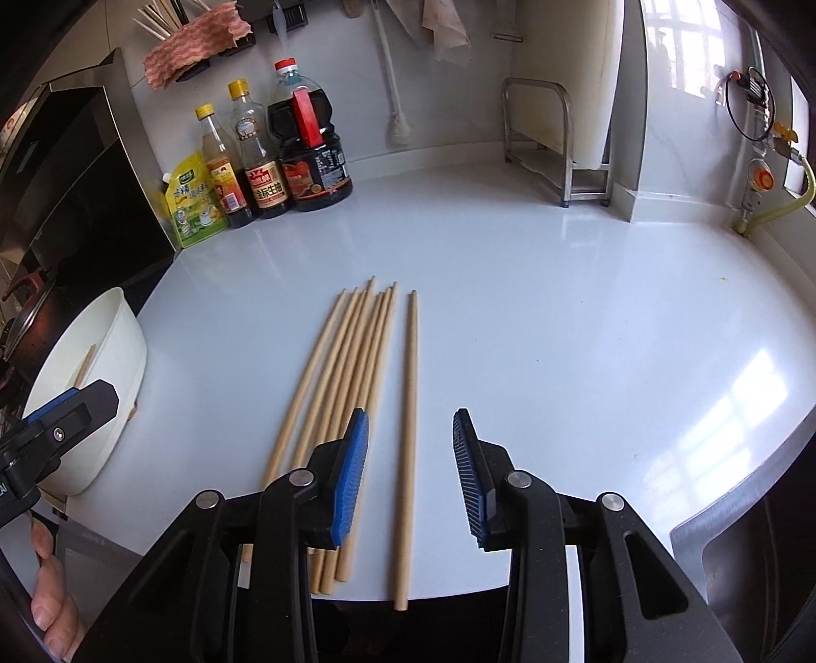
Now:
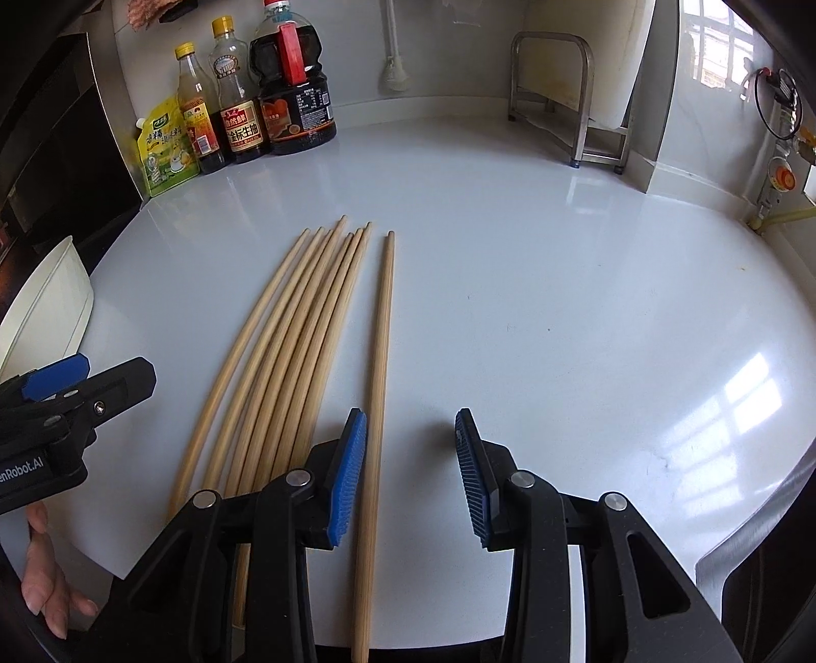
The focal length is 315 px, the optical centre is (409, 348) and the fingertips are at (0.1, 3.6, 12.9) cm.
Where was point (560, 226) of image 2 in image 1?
[555, 263]
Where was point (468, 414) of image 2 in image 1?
[466, 415]
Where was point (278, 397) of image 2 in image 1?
[339, 431]
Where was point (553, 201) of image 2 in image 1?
[547, 241]
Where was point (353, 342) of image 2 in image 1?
[392, 385]
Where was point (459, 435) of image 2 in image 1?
[457, 435]
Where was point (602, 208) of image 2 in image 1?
[593, 239]
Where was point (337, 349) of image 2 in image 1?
[380, 394]
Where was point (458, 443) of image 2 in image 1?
[456, 443]
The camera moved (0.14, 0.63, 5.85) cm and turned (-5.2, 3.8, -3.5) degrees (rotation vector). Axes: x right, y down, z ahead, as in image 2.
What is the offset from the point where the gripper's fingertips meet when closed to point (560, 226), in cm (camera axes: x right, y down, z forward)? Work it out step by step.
In image 1: (555, 263)
Lens distortion: too large to triangulate
Depth by eye ≈ 21.0 cm
Right of the camera ≈ 11.7 cm
Down from the camera ≈ -9.5 cm
From the fingertips = (right, down, depth) - fingertips = (11.7, -9.5, 21.0) - (0.1, 3.6, 12.9) = (11.6, -13.1, 8.1) cm
Would closing now pinch that exact spot? no
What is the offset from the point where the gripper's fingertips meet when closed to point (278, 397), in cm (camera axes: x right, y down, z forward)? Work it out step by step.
In image 1: (339, 431)
Lens distortion: too large to triangulate
Depth by eye ≈ 13.7 cm
Right of the camera ≈ -6.1 cm
Down from the camera ≈ 2.3 cm
From the fingertips = (right, down, depth) - fingertips = (-6.1, 2.3, 13.7) - (0.1, 3.6, 12.9) = (-6.2, -1.3, 0.8) cm
Would closing now pinch that exact spot? no
